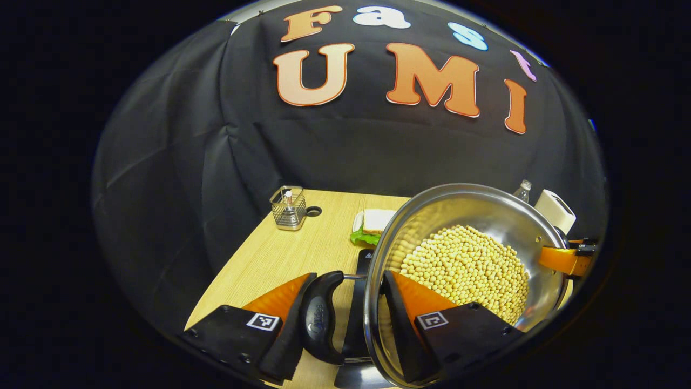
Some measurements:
estimated 3D distance, the black loop handle at (320, 316) to point (258, 142) (inches)	29
shallower of the black loop handle at (320, 316) and point (258, 142)	black loop handle at (320, 316)
point (374, 169) camera depth (inches)	26
point (429, 276) camera distance (inches)	6
